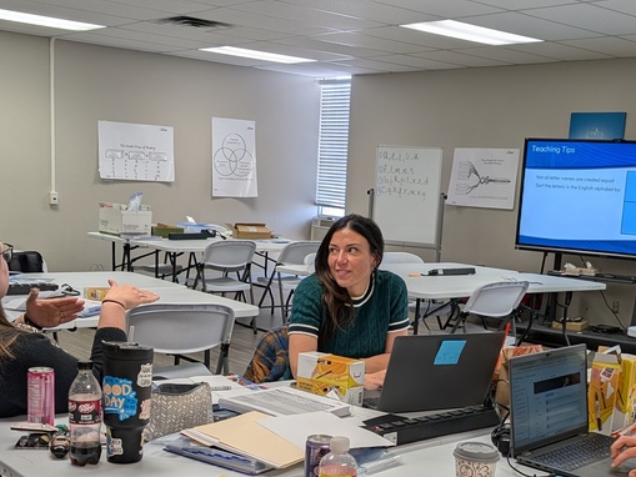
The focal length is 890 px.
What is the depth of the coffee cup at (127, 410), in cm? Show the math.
Opposite edges: (128, 342), (124, 464)
Real size ~ 26.9 cm
Size in pixels = sqrt((128 - 124)**2 + (464 - 342)**2) = 122 px
Depth = focal length * real size / size in pixels = 890 * 26.9 / 122 = 196.2 cm
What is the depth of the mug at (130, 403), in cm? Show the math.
Opposite edges: (128, 342), (125, 464)
Real size ~ 26.9 cm
Size in pixels = sqrt((128 - 125)**2 + (464 - 342)**2) = 122 px
Depth = focal length * real size / size in pixels = 890 * 26.9 / 122 = 196.2 cm
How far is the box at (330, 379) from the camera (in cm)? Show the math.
Opposite edges: (296, 371), (364, 384)
Real size ~ 19.7 cm
Size in pixels = sqrt((364 - 296)**2 + (384 - 371)**2) = 69 px
Depth = focal length * real size / size in pixels = 890 * 19.7 / 69 = 254.1 cm
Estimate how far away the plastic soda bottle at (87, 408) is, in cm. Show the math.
Opposite edges: (84, 362), (87, 466)
Real size ~ 21.9 cm
Size in pixels = sqrt((87 - 84)**2 + (466 - 362)**2) = 104 px
Depth = focal length * real size / size in pixels = 890 * 21.9 / 104 = 187.4 cm
